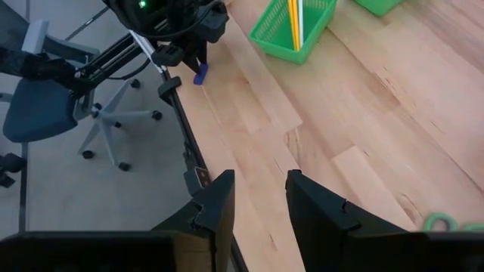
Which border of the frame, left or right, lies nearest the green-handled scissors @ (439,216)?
right
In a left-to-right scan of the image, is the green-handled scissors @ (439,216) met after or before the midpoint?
after
